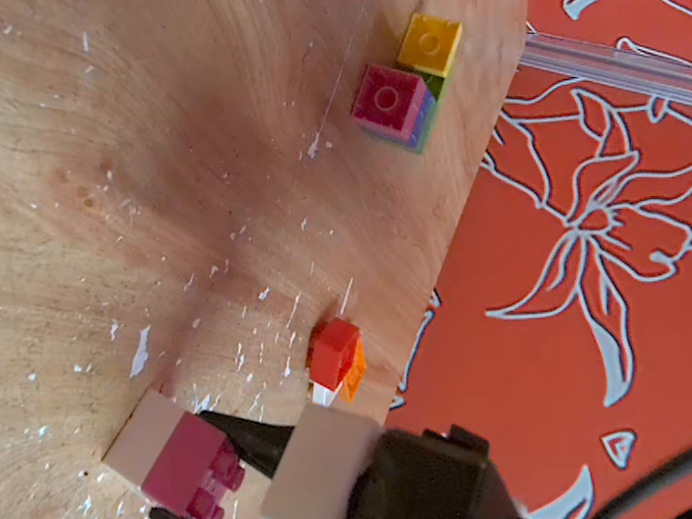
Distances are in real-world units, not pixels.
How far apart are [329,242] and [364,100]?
86mm

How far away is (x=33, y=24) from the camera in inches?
5.44

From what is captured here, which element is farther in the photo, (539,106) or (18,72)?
(539,106)

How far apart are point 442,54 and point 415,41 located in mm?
19

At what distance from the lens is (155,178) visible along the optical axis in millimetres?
208

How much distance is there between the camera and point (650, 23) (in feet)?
2.72

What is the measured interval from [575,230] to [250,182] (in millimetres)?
725

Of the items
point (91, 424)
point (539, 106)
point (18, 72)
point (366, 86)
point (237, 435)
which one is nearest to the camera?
point (18, 72)

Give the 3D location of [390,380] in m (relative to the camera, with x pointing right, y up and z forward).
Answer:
(0.043, -0.126, 0.768)

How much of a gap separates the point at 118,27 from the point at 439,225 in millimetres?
596

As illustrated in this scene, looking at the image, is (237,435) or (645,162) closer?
(237,435)

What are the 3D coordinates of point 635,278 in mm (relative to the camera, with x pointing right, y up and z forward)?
(356, -16, 889)

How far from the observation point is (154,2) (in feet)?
0.58

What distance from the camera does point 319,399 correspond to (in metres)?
0.46

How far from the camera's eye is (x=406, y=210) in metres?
0.57

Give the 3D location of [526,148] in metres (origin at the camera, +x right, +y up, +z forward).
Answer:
(0.246, 0.153, 0.946)

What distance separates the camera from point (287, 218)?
0.33 m

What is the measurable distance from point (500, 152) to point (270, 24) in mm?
751

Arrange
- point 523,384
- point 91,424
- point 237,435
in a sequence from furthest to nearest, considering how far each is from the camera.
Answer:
point 523,384
point 237,435
point 91,424

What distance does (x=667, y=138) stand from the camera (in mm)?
912

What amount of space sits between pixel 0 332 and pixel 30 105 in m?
0.06

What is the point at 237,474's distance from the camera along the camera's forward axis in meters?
0.26

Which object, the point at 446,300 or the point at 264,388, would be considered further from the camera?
the point at 446,300
